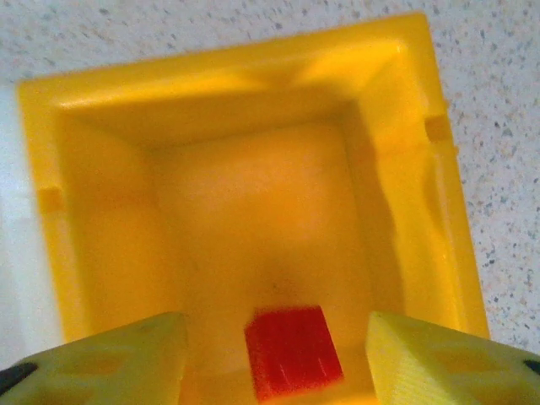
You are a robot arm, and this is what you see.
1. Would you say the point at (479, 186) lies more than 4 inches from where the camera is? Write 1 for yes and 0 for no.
1
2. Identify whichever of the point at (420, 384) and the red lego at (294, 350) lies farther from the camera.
red lego at (294, 350)
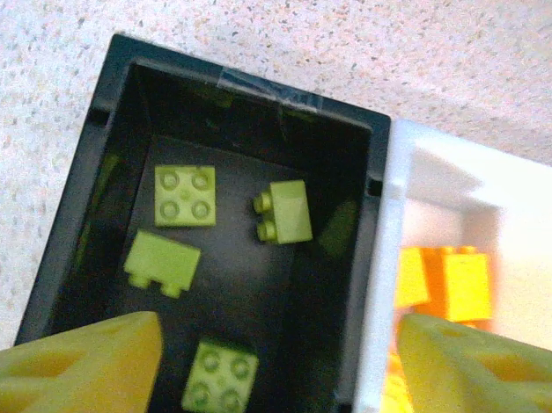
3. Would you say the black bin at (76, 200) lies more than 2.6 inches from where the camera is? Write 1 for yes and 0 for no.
1
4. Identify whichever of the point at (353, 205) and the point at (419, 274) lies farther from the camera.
point at (419, 274)
